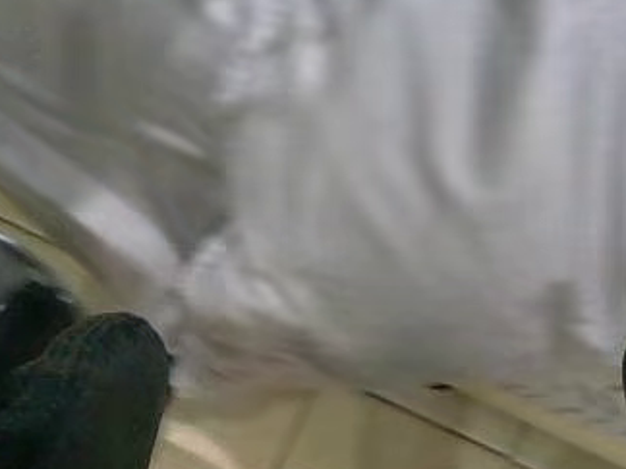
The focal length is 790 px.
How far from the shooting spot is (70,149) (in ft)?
1.254

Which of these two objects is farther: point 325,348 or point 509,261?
point 325,348

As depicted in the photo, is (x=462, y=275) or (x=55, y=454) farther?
(x=462, y=275)

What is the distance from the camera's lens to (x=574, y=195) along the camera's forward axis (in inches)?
9.45

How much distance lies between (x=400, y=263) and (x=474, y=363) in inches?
3.21

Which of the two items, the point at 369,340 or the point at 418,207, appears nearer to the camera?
the point at 418,207

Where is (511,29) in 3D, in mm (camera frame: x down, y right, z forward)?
(-61, 59, 234)

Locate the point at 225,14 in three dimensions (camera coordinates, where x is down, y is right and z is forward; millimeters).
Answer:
(-79, -32, 290)

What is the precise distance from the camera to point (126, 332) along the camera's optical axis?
0.095 meters

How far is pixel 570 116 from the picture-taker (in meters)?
0.232

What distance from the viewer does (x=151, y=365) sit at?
97 millimetres

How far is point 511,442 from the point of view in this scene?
0.673m

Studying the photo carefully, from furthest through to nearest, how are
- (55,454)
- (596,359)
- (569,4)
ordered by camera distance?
(596,359) → (569,4) → (55,454)

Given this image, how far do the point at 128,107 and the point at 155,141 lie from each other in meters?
0.019

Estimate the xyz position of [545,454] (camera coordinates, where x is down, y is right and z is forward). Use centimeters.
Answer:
(19.6, 20.7, 66.9)

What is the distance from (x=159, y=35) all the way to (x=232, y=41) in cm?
4.7

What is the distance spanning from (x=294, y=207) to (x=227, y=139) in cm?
4.6

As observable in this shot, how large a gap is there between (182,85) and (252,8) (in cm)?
6.6

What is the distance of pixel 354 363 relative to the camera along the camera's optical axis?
363mm

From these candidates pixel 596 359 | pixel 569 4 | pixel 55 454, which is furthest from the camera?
pixel 596 359

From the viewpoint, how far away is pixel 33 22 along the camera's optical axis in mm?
349

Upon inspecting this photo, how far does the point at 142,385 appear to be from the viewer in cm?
9.3
